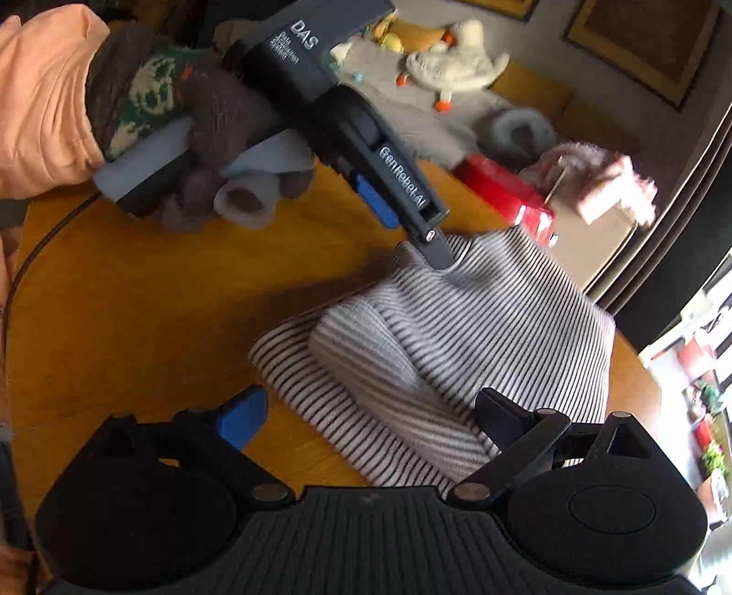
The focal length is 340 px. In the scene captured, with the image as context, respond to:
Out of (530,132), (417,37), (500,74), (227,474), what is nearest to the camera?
(227,474)

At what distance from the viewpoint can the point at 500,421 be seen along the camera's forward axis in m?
0.111

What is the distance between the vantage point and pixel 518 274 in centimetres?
29.5

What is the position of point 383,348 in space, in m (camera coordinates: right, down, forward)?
(0.008, 0.023, 0.157)

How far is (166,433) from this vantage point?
0.077 m

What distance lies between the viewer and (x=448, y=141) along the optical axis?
1.186 metres

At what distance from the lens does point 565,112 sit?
4.146ft

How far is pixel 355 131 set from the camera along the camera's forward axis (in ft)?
0.457

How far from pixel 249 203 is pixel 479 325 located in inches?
6.24

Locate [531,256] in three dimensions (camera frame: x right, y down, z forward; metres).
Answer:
(0.168, -0.043, 0.320)

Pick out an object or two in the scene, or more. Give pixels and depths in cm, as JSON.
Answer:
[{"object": "folded striped sweater", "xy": [459, 338], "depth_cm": 19.7}]

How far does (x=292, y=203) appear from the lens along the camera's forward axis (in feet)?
0.995

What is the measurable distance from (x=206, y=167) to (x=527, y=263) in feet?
0.955

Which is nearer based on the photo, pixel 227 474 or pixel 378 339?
pixel 227 474

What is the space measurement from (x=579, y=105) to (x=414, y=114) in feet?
2.684

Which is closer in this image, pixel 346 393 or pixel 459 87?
pixel 346 393

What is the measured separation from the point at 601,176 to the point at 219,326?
2.856ft

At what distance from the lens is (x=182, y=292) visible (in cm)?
18.5
